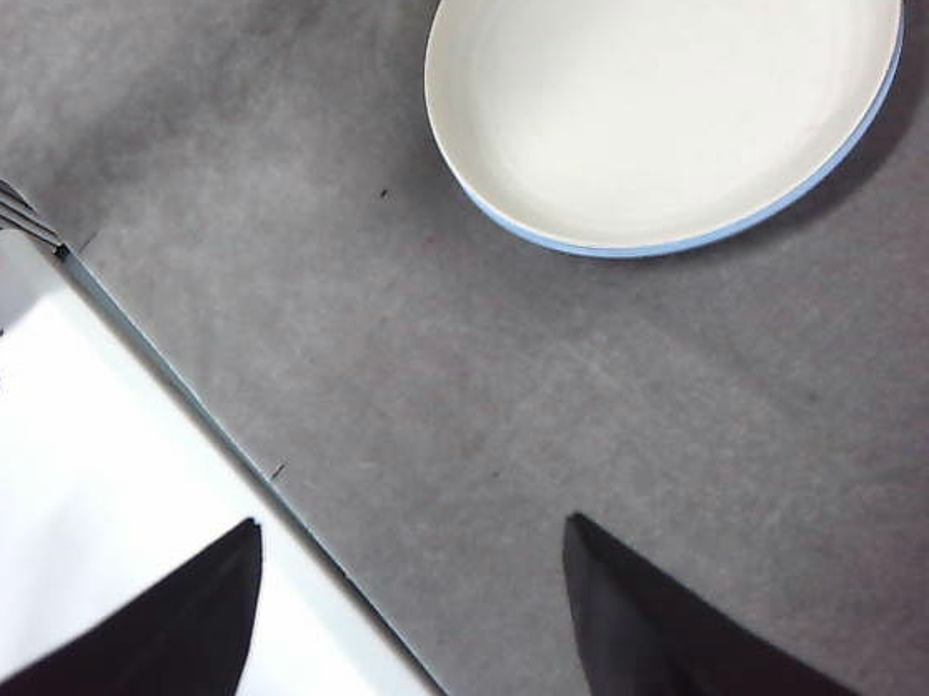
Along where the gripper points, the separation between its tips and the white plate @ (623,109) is twenty-seven centimetres.
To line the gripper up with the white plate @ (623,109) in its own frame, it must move five centimetres up.
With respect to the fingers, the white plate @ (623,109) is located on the right.
